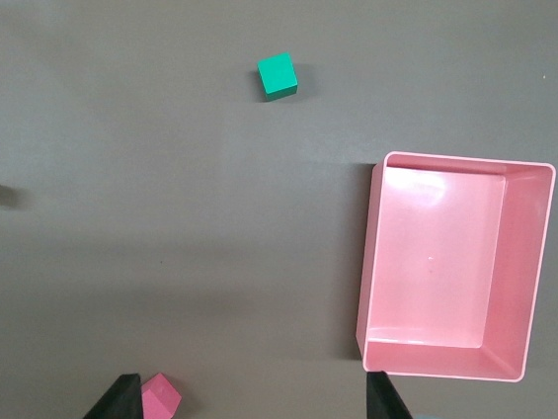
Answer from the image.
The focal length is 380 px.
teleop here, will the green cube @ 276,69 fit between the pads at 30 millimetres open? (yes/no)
No
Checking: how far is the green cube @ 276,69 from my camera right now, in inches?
Around 21.8 inches
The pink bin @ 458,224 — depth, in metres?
Around 0.635 metres
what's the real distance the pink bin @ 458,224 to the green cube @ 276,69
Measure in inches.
Around 15.2 inches
